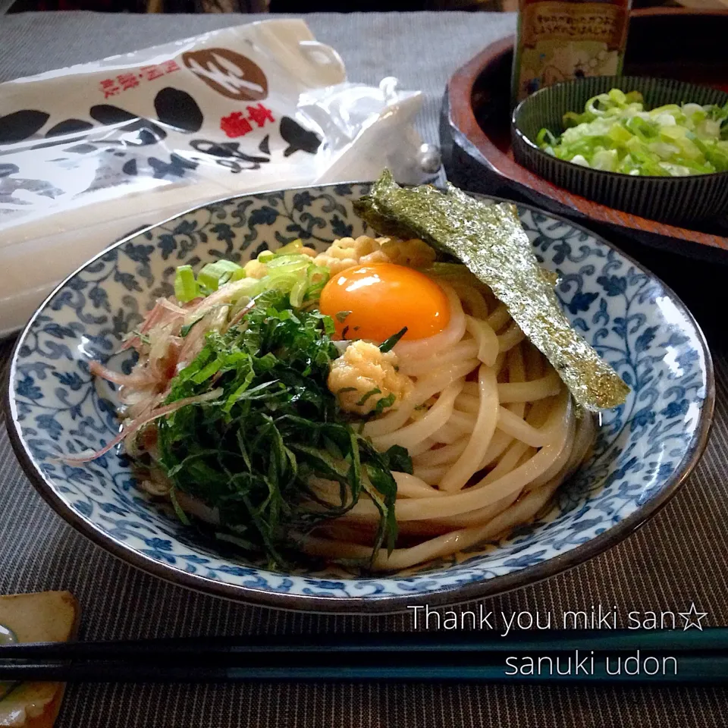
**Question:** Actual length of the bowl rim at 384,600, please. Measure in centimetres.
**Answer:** around 19.5 centimetres

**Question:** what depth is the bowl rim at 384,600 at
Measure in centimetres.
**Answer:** It's 29.0 centimetres away.

